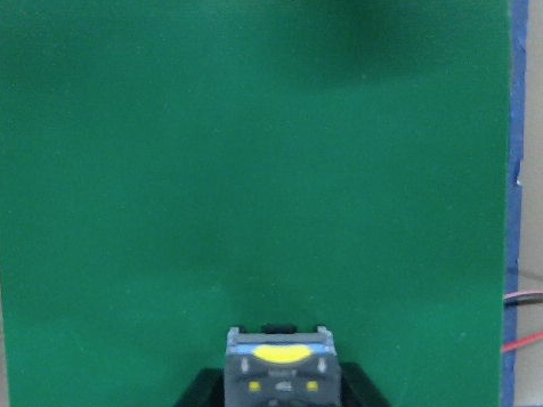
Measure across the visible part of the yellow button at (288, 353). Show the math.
Actual span ≈ 1.5 cm
Edge pixels: (253, 353), (310, 353)
Span in pixels = 310 − 253 = 57 px
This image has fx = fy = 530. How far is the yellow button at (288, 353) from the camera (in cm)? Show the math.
Distance = focal length × actual span / span in pixels = 530 × 1.5 / 57 = 13.9 cm
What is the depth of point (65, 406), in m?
0.158
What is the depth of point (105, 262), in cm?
15.4
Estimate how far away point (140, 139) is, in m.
0.151
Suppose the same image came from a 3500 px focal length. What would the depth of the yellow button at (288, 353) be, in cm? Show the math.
Distance = focal length × actual span / span in pixels = 3500 × 1.5 / 57 = 92.1 cm
